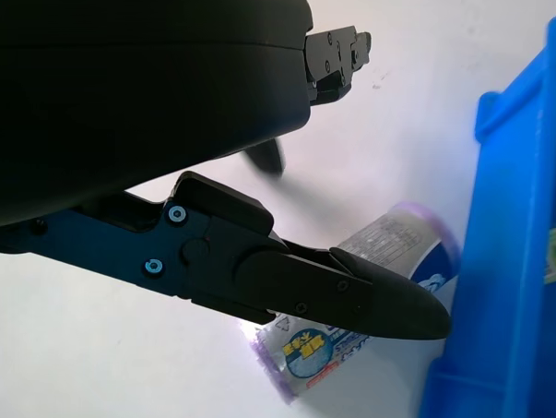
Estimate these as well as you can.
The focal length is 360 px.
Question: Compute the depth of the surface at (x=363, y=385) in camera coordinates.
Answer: 211 millimeters

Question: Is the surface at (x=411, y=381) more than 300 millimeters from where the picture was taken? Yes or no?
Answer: no

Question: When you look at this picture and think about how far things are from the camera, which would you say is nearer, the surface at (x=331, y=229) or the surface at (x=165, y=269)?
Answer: the surface at (x=165, y=269)

